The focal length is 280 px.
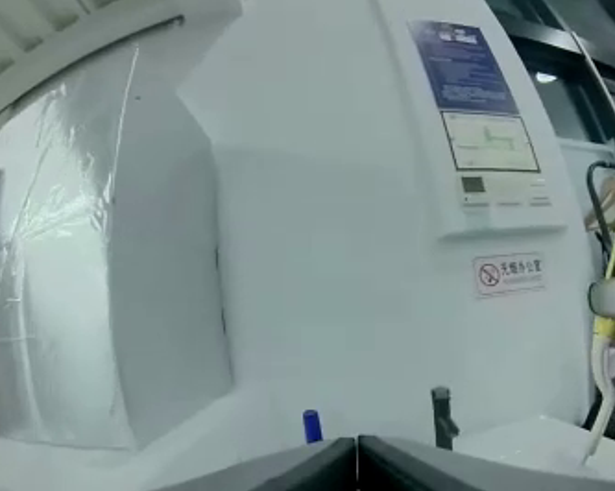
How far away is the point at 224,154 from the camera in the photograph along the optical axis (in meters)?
0.836

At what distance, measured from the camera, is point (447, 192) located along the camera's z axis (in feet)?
2.287

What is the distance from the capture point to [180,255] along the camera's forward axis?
0.547 meters

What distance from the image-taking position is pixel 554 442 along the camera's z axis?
38.6 cm

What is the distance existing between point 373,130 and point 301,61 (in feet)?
1.250

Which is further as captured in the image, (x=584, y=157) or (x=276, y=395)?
(x=584, y=157)

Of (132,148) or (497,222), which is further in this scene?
(497,222)

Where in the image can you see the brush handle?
(610,346)

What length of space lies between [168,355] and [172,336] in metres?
0.035

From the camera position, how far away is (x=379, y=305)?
67.5 cm

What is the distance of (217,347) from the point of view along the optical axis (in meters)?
0.606

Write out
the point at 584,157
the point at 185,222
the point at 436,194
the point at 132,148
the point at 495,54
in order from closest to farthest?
the point at 132,148
the point at 185,222
the point at 436,194
the point at 495,54
the point at 584,157

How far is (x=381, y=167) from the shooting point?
78.0 centimetres

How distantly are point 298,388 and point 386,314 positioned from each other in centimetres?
29.4

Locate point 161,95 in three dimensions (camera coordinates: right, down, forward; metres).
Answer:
(-0.309, -0.321, 0.548)

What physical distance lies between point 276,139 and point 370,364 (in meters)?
0.691

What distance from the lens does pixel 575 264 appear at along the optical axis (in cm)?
63.1

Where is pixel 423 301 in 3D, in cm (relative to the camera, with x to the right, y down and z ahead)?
(30.0, 14.1, 66.6)
